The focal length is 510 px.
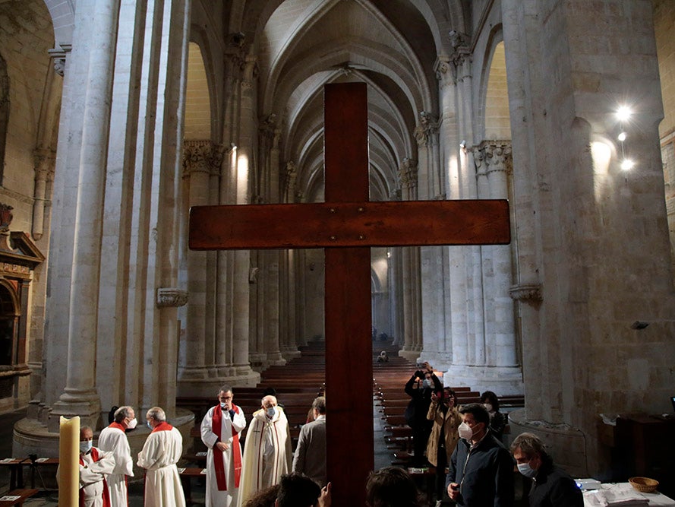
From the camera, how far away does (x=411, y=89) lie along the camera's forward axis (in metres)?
21.6

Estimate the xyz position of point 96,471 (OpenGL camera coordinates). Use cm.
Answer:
(-200, -180, -424)

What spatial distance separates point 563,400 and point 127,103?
288 inches

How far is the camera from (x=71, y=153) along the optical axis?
23.8 feet

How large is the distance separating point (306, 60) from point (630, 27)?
1741 centimetres

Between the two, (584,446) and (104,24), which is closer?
(584,446)

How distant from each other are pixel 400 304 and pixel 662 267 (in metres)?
26.1

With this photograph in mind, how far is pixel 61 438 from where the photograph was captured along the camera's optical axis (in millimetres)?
2095

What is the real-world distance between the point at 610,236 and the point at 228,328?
34.1ft

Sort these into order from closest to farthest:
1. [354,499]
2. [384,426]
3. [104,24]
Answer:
[354,499] → [104,24] → [384,426]

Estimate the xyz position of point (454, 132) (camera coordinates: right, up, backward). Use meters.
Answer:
(3.42, 3.53, -14.89)

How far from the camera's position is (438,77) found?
53.4 ft

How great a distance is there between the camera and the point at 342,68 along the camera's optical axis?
2445 centimetres

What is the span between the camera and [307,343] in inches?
1549

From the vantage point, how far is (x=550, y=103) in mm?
6906

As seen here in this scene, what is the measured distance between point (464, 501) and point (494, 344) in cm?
1069

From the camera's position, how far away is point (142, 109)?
7822mm

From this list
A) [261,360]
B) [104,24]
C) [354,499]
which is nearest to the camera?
[354,499]

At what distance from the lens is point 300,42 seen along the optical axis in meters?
21.3

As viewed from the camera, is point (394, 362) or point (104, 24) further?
point (394, 362)

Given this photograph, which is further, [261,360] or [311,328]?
[311,328]

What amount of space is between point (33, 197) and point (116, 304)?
1011 centimetres

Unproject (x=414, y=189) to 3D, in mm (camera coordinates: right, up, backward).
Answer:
(3745, 3112, -24871)
